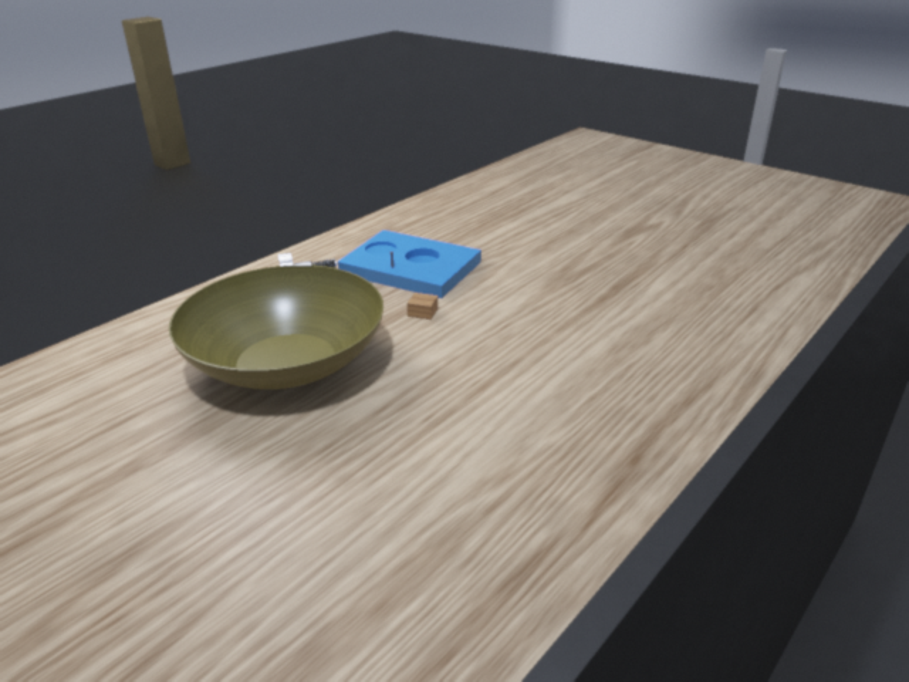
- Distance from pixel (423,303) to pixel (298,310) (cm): 15 centimetres
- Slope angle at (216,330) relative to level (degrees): 41°
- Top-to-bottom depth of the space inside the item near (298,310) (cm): 6 centimetres
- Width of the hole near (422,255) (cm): 5 centimetres
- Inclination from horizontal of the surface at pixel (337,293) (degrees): 51°
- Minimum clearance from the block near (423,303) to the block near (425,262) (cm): 3 centimetres
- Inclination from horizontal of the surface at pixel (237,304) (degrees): 48°
